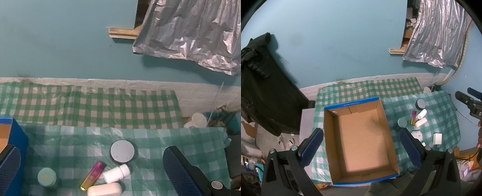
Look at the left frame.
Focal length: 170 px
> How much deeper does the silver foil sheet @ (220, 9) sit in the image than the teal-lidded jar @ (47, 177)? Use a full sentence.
In this image, the silver foil sheet @ (220, 9) is behind the teal-lidded jar @ (47, 177) by roughly 24.2 centimeters.
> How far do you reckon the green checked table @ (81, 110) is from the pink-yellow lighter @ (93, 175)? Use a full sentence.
Going straight from the green checked table @ (81, 110) to the pink-yellow lighter @ (93, 175) covers 51.0 centimeters.
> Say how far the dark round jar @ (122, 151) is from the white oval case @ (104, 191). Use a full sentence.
The estimated distance from the white oval case @ (104, 191) to the dark round jar @ (122, 151) is 10.5 centimeters.
